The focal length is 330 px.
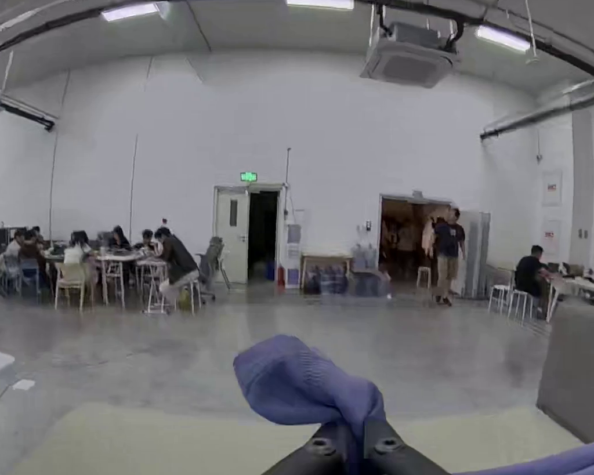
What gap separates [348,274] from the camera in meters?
6.212

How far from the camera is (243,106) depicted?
22.166 ft

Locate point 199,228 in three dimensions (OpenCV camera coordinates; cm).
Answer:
(-204.4, -21.0, 682.1)

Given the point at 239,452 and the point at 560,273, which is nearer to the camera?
the point at 239,452

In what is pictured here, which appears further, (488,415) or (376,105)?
(376,105)

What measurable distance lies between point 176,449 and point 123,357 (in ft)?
7.576

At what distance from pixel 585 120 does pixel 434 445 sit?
27.627 ft

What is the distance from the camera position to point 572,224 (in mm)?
5525

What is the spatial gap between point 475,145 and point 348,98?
3112 mm

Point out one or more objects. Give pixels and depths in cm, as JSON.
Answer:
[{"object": "concrete floor", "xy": [165, 343], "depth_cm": 328.0}]

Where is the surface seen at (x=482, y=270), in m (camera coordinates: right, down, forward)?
(3.673, 0.596, 5.827)

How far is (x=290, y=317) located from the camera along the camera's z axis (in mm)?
4550

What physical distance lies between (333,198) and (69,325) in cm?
524.8

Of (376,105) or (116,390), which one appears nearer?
(116,390)

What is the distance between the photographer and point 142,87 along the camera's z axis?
674.5 centimetres

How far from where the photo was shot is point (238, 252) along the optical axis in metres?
6.916

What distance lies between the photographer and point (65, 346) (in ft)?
9.360

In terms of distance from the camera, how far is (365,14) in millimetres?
5172
